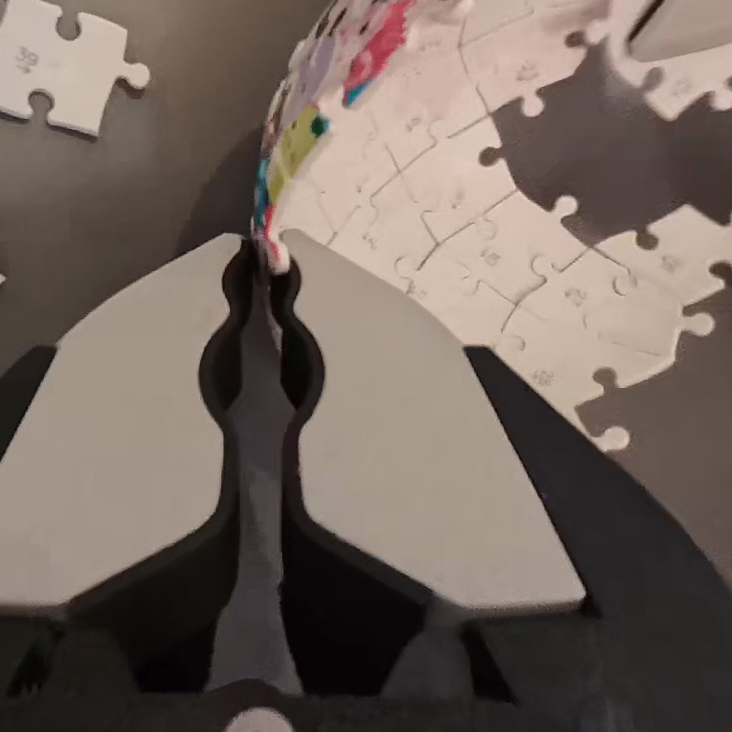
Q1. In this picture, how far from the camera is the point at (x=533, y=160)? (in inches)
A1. 8.6 in

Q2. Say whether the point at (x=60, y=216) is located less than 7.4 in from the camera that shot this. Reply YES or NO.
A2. YES

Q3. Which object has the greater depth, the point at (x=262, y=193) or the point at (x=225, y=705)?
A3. the point at (x=262, y=193)

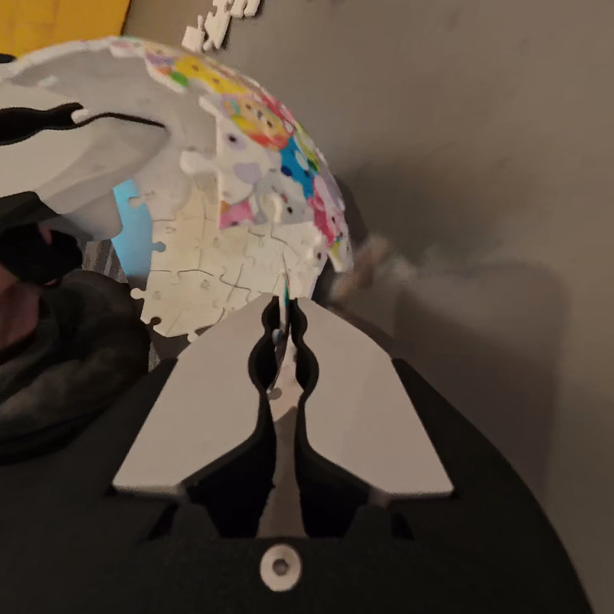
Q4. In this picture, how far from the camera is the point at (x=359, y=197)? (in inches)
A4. 5.9 in

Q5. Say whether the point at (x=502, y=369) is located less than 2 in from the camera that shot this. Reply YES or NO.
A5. NO

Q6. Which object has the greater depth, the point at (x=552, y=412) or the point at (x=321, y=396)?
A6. the point at (x=552, y=412)

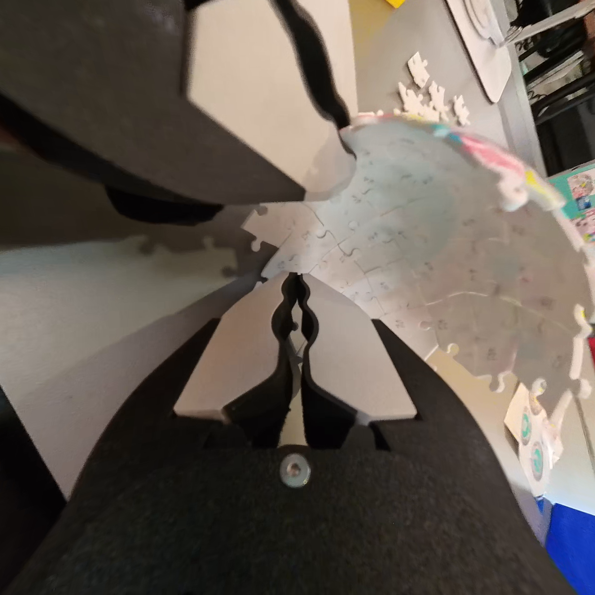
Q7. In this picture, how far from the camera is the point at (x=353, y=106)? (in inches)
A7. 3.5 in

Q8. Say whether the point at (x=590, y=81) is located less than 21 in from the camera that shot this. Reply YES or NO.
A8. NO

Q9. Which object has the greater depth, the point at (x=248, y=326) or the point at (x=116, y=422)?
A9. the point at (x=248, y=326)

